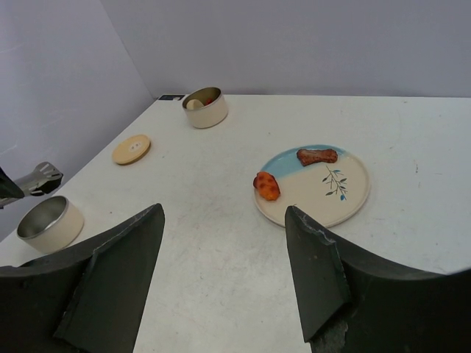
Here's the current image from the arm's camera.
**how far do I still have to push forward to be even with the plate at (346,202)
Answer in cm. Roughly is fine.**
The remaining forward travel before the fingers are even with the plate at (346,202) is 19 cm.

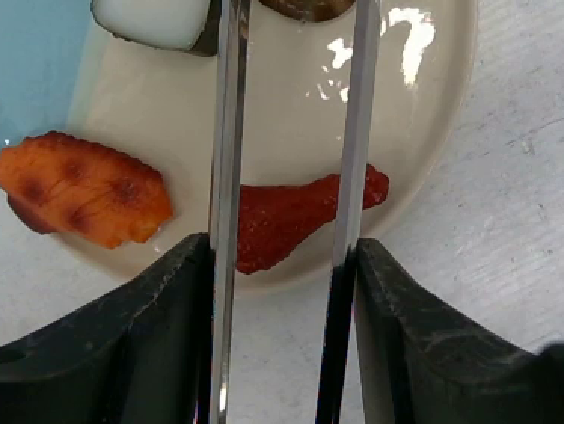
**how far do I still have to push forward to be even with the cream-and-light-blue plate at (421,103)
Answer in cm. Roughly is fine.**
The remaining forward travel before the fingers are even with the cream-and-light-blue plate at (421,103) is 8 cm.

